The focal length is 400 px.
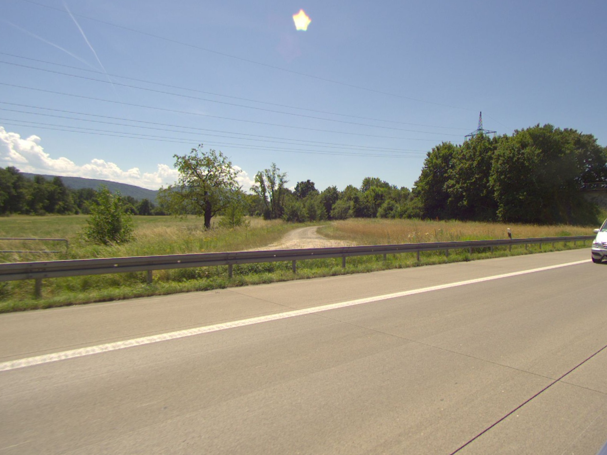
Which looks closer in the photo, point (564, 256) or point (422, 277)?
point (422, 277)

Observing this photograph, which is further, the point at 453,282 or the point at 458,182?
the point at 458,182

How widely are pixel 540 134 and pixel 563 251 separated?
45076 mm

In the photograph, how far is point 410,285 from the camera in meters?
9.21

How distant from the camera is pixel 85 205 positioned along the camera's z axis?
19101 millimetres

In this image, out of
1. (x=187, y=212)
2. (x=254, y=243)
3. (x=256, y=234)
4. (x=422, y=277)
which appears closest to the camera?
(x=422, y=277)

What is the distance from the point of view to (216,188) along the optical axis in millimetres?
46847

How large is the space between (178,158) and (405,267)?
3464 cm

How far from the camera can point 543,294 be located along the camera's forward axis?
8.03m

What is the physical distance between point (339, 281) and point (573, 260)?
11.0 metres

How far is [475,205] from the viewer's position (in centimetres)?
7068

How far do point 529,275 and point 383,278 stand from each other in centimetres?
429

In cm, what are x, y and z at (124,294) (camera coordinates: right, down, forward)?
(-351, 125, 794)

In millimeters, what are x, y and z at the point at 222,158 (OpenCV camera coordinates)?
(-8795, -7227, 43636)

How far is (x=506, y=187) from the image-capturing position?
60.7 metres

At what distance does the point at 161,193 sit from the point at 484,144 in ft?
179

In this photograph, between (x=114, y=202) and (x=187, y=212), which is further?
(x=187, y=212)

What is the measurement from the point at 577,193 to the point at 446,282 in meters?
59.4

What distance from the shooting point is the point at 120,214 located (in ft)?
63.1

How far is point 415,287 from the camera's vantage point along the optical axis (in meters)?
9.03

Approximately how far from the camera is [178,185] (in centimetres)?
4246

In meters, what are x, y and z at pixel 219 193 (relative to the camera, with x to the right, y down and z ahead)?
(-9.26, -3.65, 44.47)

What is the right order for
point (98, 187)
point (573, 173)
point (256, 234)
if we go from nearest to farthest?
point (98, 187) → point (256, 234) → point (573, 173)
